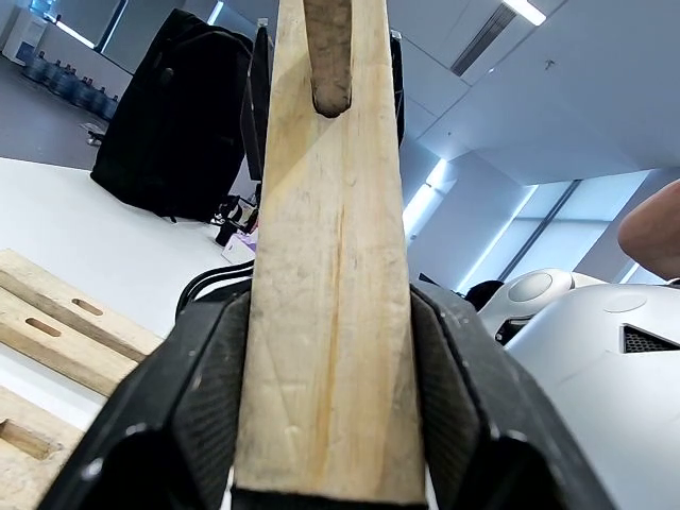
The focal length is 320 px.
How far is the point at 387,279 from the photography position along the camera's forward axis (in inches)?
3.22

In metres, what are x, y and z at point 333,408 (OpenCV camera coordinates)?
(-0.001, 0.030, 0.071)

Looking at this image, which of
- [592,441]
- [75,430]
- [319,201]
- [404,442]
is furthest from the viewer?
[75,430]

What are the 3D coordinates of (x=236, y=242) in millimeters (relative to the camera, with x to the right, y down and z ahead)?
(-248, -70, 776)

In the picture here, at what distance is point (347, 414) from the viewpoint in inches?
2.76

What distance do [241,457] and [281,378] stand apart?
0.018 m

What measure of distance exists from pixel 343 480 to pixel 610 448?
0.133 m

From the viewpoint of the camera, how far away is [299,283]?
83mm

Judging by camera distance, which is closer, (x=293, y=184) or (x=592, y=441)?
(x=293, y=184)

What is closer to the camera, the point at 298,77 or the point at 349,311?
the point at 349,311

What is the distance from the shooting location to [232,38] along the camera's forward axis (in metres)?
0.668

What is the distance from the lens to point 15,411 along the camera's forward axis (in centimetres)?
20.9

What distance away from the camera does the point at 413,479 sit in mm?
65

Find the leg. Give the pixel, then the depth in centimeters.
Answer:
[330, 320], 7.8 centimeters

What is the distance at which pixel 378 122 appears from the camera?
0.333 feet

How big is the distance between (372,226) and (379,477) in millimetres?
59

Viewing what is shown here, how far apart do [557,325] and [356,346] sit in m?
0.157

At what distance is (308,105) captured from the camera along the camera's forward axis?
4.11 inches
